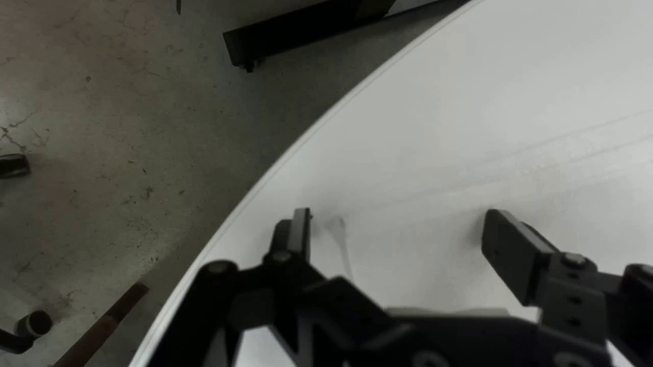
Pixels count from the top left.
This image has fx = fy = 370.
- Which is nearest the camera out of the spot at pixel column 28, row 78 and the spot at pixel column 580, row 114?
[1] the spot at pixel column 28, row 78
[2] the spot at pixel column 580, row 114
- [2]
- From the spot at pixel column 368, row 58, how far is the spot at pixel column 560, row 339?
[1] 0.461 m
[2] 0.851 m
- [2]
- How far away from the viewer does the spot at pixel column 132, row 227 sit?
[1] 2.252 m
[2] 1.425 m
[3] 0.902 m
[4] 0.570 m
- [3]
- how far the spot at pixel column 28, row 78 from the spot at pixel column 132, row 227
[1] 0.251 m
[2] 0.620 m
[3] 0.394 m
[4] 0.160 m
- [3]
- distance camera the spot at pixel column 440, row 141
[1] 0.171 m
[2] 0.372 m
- [1]
